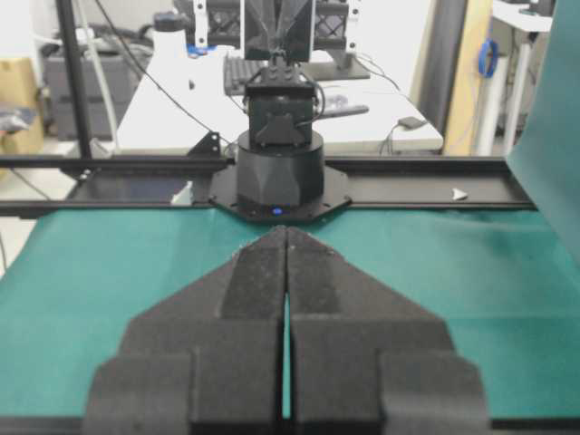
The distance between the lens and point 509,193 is 87.3 centimetres.
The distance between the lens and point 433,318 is 9.7 centimetres.
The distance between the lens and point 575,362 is 55.9 centimetres.
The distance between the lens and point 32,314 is 60.1 centimetres.
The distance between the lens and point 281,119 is 71.3 centimetres.
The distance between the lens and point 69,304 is 61.6 centimetres.
